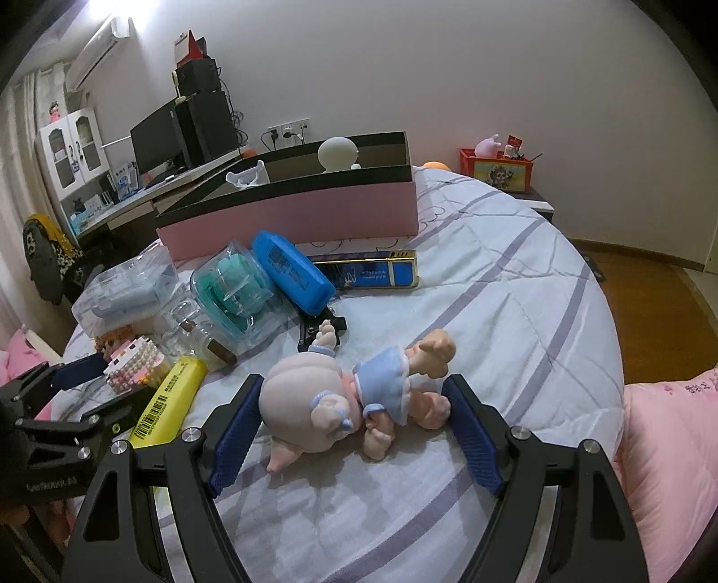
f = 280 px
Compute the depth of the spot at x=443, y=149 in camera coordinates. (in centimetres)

116.3 centimetres

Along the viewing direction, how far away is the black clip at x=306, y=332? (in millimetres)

147 millimetres

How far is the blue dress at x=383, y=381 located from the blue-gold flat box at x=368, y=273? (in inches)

3.5 inches

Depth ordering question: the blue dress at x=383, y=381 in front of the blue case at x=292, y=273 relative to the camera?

yes

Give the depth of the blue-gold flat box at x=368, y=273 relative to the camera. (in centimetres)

16.8 centimetres

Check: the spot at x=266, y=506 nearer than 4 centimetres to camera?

no

